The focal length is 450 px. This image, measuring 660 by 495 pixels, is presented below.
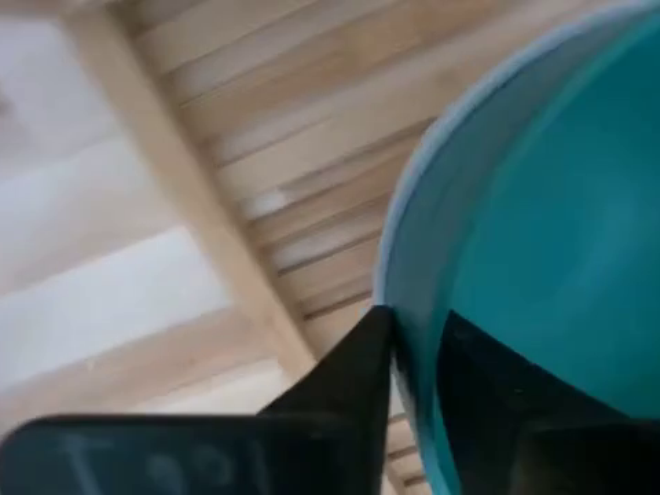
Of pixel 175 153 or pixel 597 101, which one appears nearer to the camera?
pixel 597 101

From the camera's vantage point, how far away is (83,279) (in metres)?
0.216

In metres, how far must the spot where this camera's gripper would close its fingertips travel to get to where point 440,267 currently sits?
0.032

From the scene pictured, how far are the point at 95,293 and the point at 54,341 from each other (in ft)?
0.123

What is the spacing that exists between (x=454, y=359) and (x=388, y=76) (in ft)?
0.420

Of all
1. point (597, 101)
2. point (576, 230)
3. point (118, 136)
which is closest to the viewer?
point (597, 101)

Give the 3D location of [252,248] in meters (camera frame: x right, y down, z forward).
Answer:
(-0.033, 0.000, 0.198)

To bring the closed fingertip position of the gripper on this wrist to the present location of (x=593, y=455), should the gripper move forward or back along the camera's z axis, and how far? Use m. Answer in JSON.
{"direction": "back", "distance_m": 0.069}

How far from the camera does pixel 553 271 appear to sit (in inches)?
6.14

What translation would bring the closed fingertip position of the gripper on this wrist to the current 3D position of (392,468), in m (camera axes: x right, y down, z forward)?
(0.017, 0.112, 0.154)

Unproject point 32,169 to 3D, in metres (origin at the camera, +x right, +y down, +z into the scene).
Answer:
(-0.122, -0.032, 0.194)

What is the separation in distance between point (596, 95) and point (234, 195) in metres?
0.139

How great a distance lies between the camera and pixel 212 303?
21.9 cm

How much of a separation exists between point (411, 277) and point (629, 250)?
106 millimetres

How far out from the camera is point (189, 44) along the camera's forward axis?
0.169m

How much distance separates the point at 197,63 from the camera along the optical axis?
0.172 meters

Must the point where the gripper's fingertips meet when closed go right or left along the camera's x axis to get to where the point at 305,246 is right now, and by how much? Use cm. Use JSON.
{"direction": "left", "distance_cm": 3.1}

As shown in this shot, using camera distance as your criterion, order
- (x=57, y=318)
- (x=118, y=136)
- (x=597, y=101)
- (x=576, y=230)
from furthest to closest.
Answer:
1. (x=57, y=318)
2. (x=118, y=136)
3. (x=576, y=230)
4. (x=597, y=101)

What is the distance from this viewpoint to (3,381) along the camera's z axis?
0.793ft

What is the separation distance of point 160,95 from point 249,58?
3.6 cm

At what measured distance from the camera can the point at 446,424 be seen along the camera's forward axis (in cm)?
8.8

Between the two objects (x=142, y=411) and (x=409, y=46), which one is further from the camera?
(x=142, y=411)

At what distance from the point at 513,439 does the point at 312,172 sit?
0.488 feet

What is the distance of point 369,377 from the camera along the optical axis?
69mm

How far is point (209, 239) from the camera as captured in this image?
0.618ft

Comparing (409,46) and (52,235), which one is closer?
(409,46)

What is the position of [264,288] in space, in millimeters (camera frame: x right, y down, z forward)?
(-28, 18, 197)
